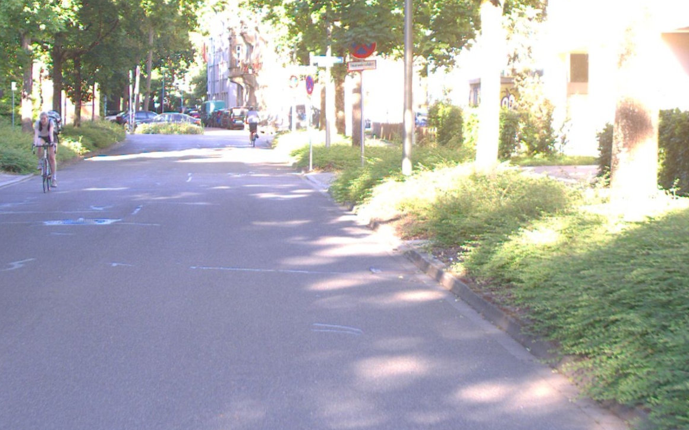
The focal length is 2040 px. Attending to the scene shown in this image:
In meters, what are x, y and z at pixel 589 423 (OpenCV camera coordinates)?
(1.24, 1.04, 10.36)

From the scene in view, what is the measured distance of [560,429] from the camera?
10.1 meters

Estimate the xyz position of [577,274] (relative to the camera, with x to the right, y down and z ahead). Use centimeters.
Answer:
(160, 41, 1408)

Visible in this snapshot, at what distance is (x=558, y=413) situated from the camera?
10629mm

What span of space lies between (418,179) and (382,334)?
650 inches

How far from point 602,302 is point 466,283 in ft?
19.3

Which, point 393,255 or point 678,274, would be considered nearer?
point 678,274

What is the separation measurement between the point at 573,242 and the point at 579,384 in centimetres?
527

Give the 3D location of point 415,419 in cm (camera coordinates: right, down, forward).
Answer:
(36, 103, 1036)

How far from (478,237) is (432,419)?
40.5 ft

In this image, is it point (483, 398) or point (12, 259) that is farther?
point (12, 259)

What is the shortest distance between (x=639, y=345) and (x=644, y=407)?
2.62 ft

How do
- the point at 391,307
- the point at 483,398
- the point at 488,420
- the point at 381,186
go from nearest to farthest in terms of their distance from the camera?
the point at 488,420 < the point at 483,398 < the point at 391,307 < the point at 381,186

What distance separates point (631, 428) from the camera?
10342 millimetres

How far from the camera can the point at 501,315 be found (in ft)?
52.0

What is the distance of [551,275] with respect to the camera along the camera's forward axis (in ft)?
49.9

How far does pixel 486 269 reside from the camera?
1861 cm

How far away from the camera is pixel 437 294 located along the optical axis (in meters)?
17.3

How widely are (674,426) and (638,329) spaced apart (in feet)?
6.11

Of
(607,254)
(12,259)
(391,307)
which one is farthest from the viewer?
(12,259)

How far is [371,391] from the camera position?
11.2 metres

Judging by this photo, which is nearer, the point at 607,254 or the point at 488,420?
the point at 488,420

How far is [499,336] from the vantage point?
14.3 meters
